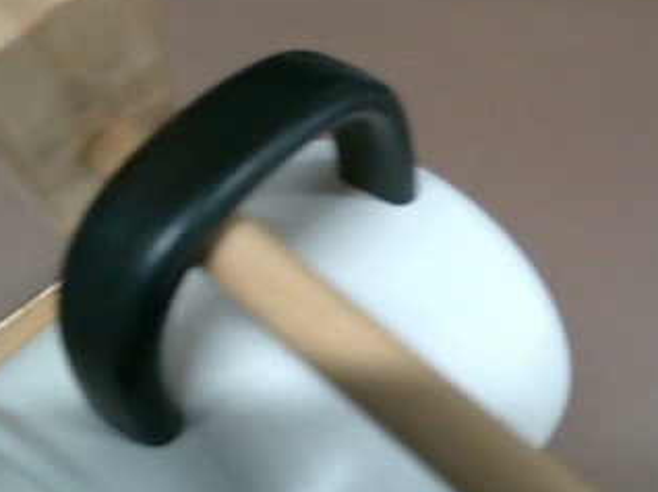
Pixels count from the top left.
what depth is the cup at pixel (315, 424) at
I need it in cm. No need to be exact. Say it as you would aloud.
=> eleven centimetres
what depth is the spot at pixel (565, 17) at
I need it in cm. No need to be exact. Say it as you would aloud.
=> forty-nine centimetres
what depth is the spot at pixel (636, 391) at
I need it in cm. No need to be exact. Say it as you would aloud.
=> forty-three centimetres
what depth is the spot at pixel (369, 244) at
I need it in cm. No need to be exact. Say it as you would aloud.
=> twelve centimetres
